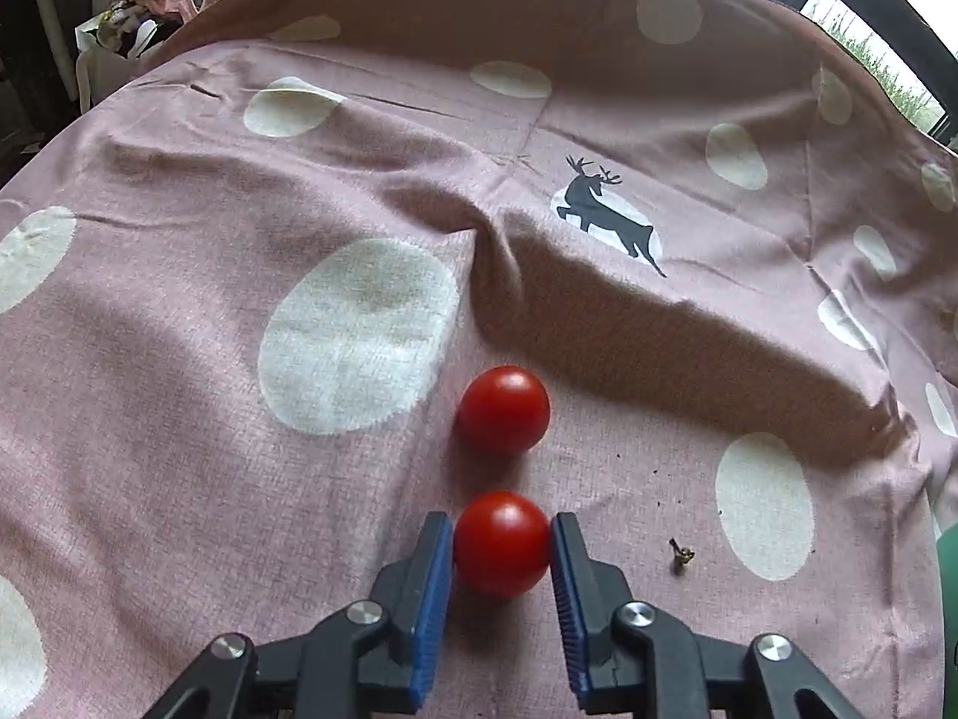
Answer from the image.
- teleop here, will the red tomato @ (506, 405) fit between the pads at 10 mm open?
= No.
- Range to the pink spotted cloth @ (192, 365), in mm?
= 120
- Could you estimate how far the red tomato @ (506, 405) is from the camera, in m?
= 0.135
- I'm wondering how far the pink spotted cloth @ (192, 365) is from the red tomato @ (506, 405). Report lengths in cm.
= 10.2
